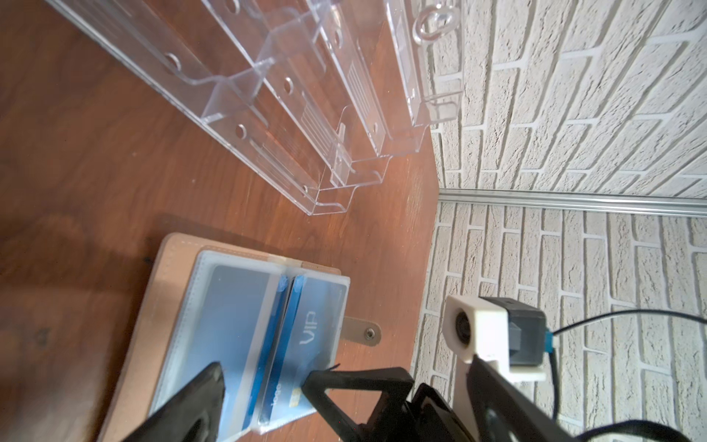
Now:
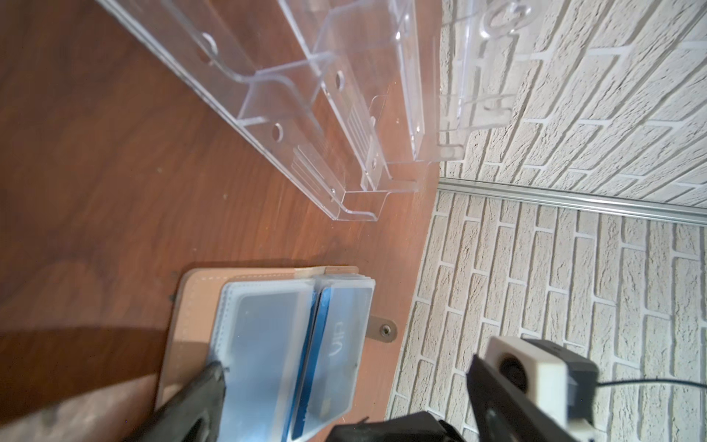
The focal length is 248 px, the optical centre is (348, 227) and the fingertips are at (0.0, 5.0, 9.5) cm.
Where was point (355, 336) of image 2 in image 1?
[328, 330]
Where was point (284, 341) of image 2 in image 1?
[253, 317]
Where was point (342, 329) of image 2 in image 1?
[314, 320]
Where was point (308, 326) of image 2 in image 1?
[278, 309]
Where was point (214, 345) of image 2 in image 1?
[186, 303]
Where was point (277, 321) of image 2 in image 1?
[247, 296]
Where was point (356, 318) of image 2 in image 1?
[329, 311]
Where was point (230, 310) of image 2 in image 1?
[202, 275]
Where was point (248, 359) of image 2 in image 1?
[218, 325]
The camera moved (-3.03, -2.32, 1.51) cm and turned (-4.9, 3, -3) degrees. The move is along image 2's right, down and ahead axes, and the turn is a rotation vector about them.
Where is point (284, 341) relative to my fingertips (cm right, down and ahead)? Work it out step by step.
Same point in image 1: (253, 317)
Lens distortion: small
Corrected for the turn = (253, 317) rotated by (4.9, -3, 3) degrees = (236, 290)
Disparity in y = 290 - 341 = -51 px
Pixels from centre = 290 - 227 = 63 px
Depth = (focal length × move down - pixels from centre × move ahead) / disparity = (248 × (-2.32) - 63 × 1.51) / (-51) = (-575.36 - 95.13) / (-51) = -670.49 / (-51) = 13.1 cm
Right of the camera ≈ -3.4 cm
Down from the camera ≈ 5.6 cm
From the fingertips = (right, down, depth) - fingertips = (-3.4, 5.6, 13.1) - (0.0, 5.0, 9.5) = (-3.4, 0.6, 3.6) cm
Between the fingers? no
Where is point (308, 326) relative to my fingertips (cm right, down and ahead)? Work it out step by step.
Same point in image 1: (278, 309)
Lens distortion: small
Corrected for the turn = (278, 309) rotated by (4.9, -3, 3) degrees = (262, 283)
Disparity in x = 262 - 308 = -46 px
Pixels from centre = 262 - 348 = -86 px
Depth = (focal length × move right - pixels from centre × move ahead) / disparity = (248 × (-3.03) - (-86) × 1.51) / (-46) = (-751.44 - (-129.86)) / (-46) = -621.58 / (-46) = 13.5 cm
Right of the camera ≈ -2.2 cm
Down from the camera ≈ 5.1 cm
From the fingertips = (right, down, depth) - fingertips = (-2.2, 5.1, 13.5) - (0.0, 5.0, 9.5) = (-2.2, 0.1, 4.0) cm
Between the fingers? no
